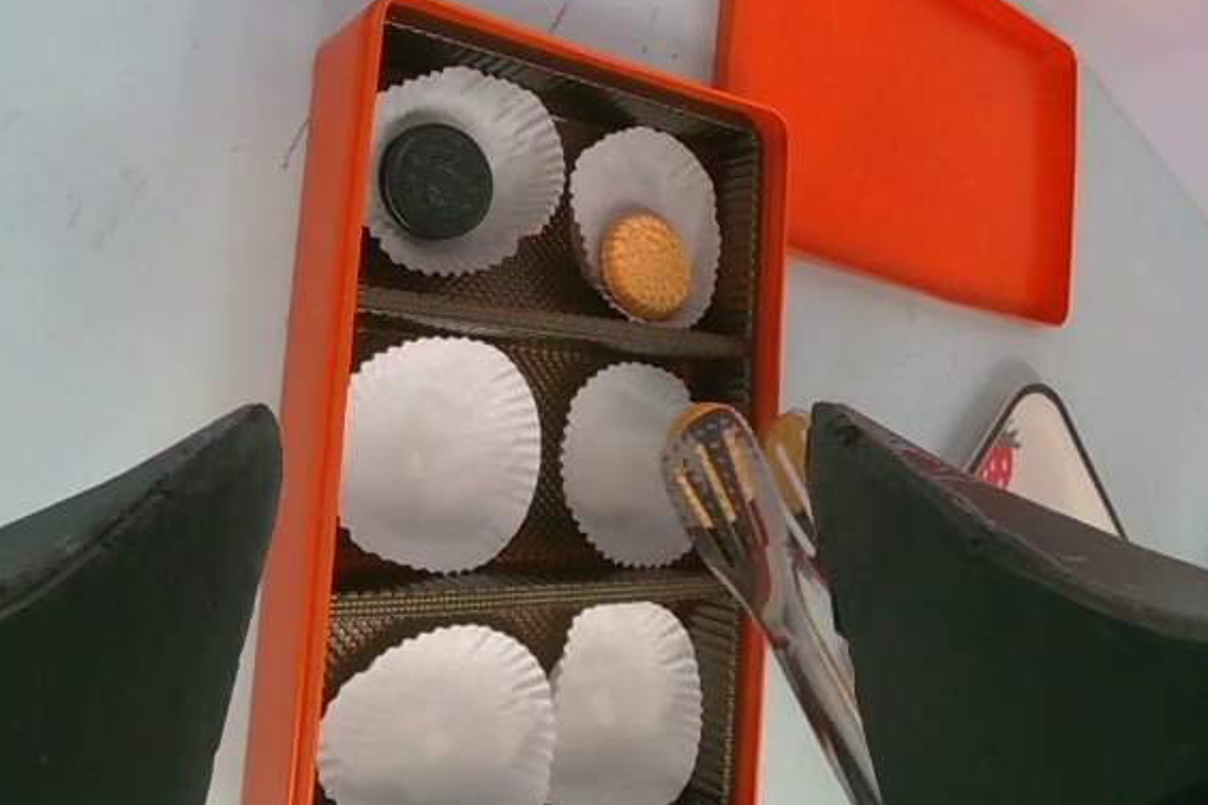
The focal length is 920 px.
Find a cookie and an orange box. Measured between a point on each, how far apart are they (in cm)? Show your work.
Cookie: at (643, 257), depth ≈ 41.4 cm
Orange box: at (367, 305), depth ≈ 31.5 cm
Gap across the image ≈ 10.7 cm
Depth gap = 41.4 − 31.5 = 9.9 cm
Straight-line distance = √(gap across the image² + depth gap²) = √(10.7² + 9.9²) = 14.6 cm
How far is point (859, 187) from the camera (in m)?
0.525
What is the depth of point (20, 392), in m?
0.295
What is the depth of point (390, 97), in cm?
34.6
